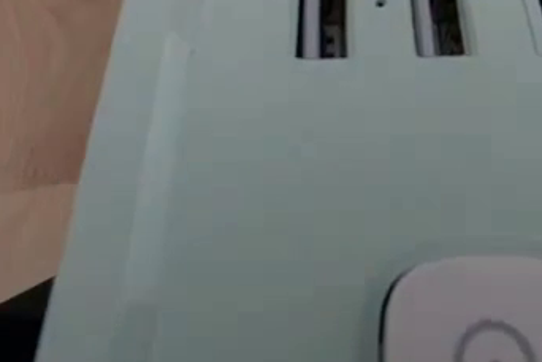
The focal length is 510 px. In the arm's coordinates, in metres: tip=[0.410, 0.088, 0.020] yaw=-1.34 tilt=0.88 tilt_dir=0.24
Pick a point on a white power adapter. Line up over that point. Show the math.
White power adapter: pixel (460, 184)
Where the gripper would land: (386, 224)
Offset right in the image ≈ 0.001 m
Offset up in the image ≈ -0.021 m (measured in the arm's xy plane; from this camera angle, the point appears above the landing spot)
Image right, in the arm's axes = (cos(yaw), sin(yaw)) = (cos(-1.34), sin(-1.34)) = (0.229, -0.973)
Image up, in the arm's axes = (-sin(yaw), cos(yaw)) = (0.973, 0.229)
Move = offset right × image right + offset up × image up = 0.001 × (0.229, -0.973) + (-0.021) × (0.973, 0.229) = (-0.020, -0.006) m
Goal = tip + move = (0.410, 0.088) + (-0.020, -0.006) = (0.390, 0.082) m
Distance to move = √((-0.020)² + (-0.006)²) = 0.021 m
Already lined up (within 0.02 m)? 0.021 ≥ 0.02, so no
